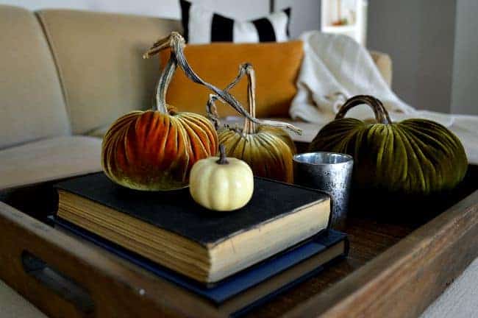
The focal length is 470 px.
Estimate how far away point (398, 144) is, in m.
0.63
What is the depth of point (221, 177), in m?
0.44
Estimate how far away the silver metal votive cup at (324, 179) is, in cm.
58.8
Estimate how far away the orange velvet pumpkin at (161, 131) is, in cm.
51.2
